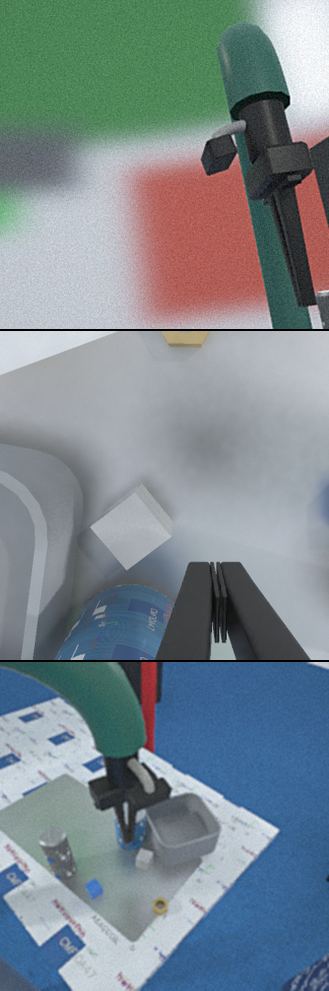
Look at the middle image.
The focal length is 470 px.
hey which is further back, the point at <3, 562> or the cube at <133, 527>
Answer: point at <3, 562>
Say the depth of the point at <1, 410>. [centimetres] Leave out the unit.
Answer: 29
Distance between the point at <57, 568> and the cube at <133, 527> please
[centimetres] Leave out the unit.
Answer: 5
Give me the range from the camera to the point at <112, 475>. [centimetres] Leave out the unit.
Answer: 29
